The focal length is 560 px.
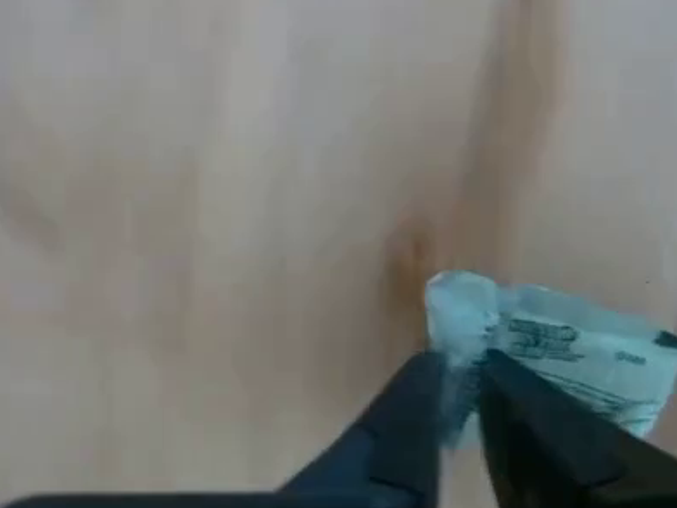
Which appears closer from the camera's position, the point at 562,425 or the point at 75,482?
the point at 562,425

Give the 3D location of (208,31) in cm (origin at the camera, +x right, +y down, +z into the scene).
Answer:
(-2.2, -3.8, 10.1)

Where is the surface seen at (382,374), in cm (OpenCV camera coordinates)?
(0.9, 2.3, 10.6)

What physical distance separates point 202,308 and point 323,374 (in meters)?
0.025

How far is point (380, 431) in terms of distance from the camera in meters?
0.071

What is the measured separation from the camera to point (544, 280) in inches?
4.00

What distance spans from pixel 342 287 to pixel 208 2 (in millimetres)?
55

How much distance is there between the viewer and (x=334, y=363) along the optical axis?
0.346ft

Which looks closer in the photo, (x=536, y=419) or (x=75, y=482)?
(x=536, y=419)

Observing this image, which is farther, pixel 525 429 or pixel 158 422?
pixel 158 422

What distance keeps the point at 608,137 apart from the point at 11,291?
0.112 metres

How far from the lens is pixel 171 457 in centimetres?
11.0

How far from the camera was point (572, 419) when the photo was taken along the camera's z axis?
0.070m

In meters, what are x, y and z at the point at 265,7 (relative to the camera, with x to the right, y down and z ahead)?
(-0.012, -0.043, 0.100)

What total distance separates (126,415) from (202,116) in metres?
0.057

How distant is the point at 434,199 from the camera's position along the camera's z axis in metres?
0.101

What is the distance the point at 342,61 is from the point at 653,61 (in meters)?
0.056

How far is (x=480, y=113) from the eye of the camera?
9.9cm

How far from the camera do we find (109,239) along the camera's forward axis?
107 millimetres

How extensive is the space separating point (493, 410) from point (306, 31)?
0.072 metres

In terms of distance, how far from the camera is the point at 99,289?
0.350ft
